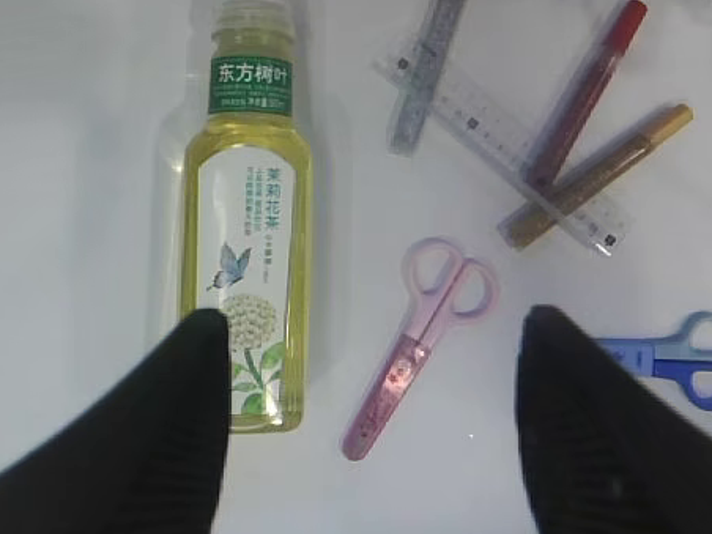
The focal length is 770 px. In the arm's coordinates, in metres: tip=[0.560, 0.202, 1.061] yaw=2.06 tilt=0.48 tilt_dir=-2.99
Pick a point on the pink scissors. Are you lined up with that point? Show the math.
Pink scissors: at (435, 312)
Going straight down, the gripper lands at: (280, 278)
Gap right in the picture ~ 0.088 m
Gap up in the picture ~ -0.023 m
Picture right, in the arm's axes = (cos(yaw), sin(yaw)) = (cos(2.06), sin(2.06)) = (-0.470, 0.883)
Picture up, in the arm's axes = (-sin(yaw), cos(yaw)) = (-0.883, -0.470)
Move = gap right * picture right + gap up * picture up = 0.088 * (-0.470, 0.883) + (-0.023) * (-0.883, -0.470) = (-0.021, 0.089) m
Target = tip + move = (0.560, 0.202) + (-0.021, 0.089) = (0.539, 0.291) m
Distance to move = sqrt((-0.021)**2 + 0.089**2) = 0.091 m
Lined up (within 0.02 m)? 0.091 >= 0.02, so no
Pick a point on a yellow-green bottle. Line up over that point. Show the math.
Yellow-green bottle: at (246, 237)
Going straight down, the gripper lands at: (280, 278)
Gap right in the picture ~ -0.016 m
Gap up in the picture ~ 0.019 m
Picture right, in the arm's axes = (cos(yaw), sin(yaw)) = (cos(2.06), sin(2.06)) = (-0.470, 0.883)
Picture up, in the arm's axes = (-sin(yaw), cos(yaw)) = (-0.883, -0.470)
Move = gap right * picture right + gap up * picture up = -0.016 * (-0.470, 0.883) + 0.019 * (-0.883, -0.470) = (-0.009, -0.023) m
Target = tip + move = (0.560, 0.202) + (-0.009, -0.023) = (0.551, 0.179) m
Distance to move = sqrt((-0.009)**2 + (-0.023)**2) = 0.025 m
Lined up before moving (within 0.02 m)? 0.025 >= 0.02, so no
